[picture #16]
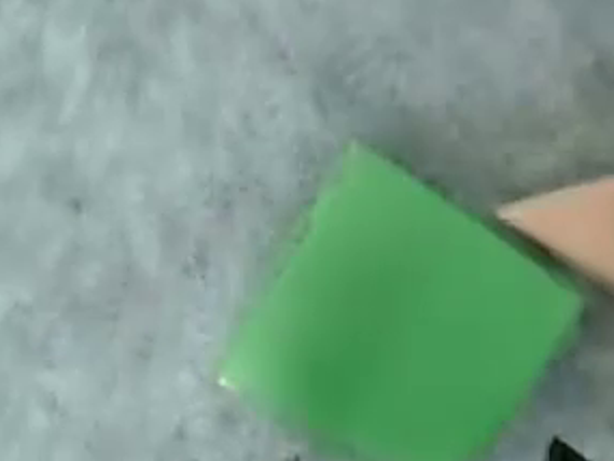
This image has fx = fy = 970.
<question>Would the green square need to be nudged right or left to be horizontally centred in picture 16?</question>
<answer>Left.</answer>
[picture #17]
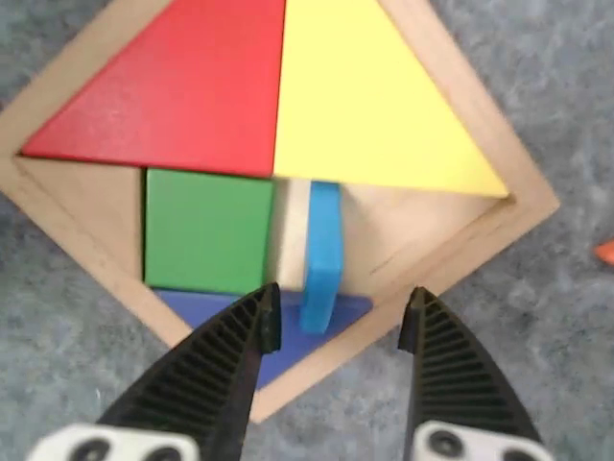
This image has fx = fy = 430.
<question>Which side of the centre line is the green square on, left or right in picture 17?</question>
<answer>Left.</answer>
